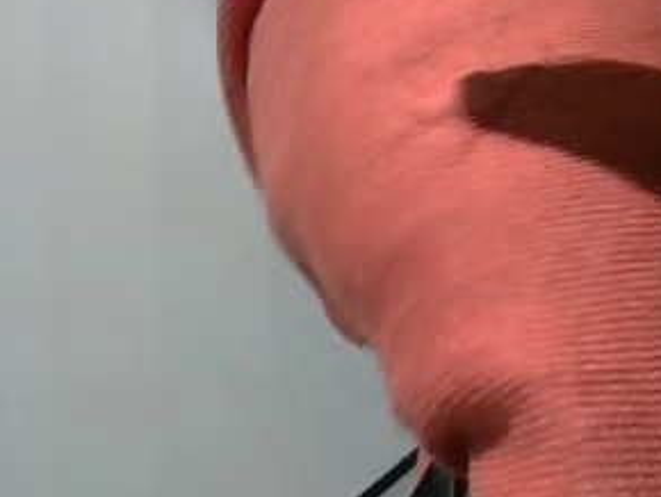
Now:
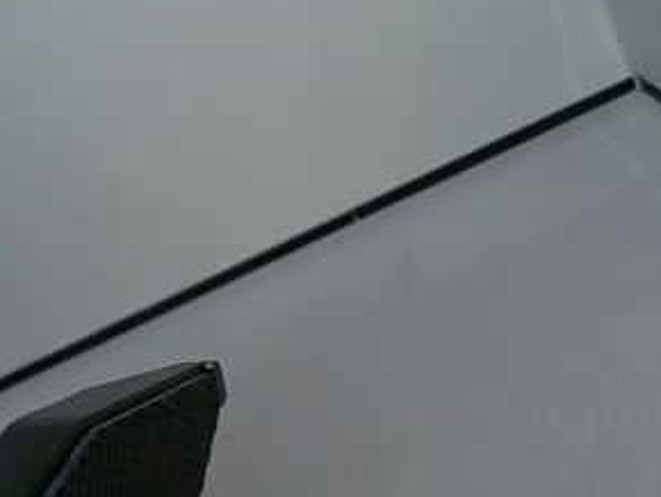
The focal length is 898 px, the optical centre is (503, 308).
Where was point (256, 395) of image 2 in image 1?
out of view
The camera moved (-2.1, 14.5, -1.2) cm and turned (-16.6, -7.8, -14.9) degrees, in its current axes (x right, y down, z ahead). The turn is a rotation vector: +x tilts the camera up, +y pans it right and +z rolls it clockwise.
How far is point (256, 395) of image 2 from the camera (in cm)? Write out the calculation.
Same point in image 1: out of view, so can't triangulate
Estimated depth ≈ 138.1 cm
